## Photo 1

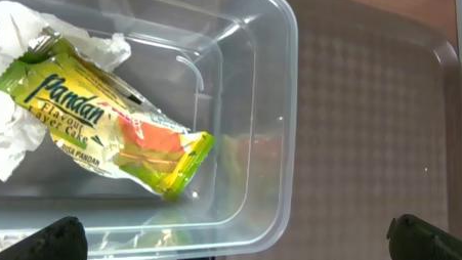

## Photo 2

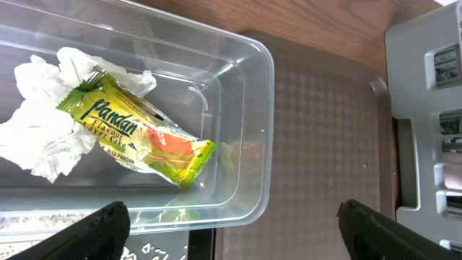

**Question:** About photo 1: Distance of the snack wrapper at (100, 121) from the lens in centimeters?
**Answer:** about 20.5 cm

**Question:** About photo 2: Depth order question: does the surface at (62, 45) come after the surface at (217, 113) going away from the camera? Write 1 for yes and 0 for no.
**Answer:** 0

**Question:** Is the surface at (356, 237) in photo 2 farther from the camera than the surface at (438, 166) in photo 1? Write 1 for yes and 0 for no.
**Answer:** 0

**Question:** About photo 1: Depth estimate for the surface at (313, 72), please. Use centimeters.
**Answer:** about 30.7 cm

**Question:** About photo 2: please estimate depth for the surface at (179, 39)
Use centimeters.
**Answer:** about 16.9 cm

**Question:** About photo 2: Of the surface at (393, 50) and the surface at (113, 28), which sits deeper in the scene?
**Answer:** the surface at (393, 50)

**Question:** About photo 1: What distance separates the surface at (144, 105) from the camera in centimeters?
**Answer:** about 22.0 cm

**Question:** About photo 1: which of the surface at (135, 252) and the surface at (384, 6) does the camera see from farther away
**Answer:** the surface at (384, 6)

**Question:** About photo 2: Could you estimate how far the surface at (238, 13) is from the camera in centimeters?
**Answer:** about 29.3 cm

